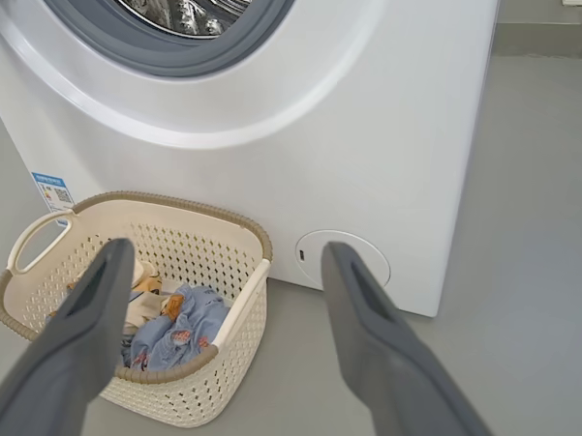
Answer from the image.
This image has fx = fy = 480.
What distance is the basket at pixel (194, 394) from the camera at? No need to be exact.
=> 431 mm
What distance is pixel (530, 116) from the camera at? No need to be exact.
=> 874 mm
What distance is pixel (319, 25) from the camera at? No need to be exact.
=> 388 mm
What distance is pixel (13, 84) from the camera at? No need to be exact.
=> 540 mm
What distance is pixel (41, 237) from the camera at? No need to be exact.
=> 541 mm
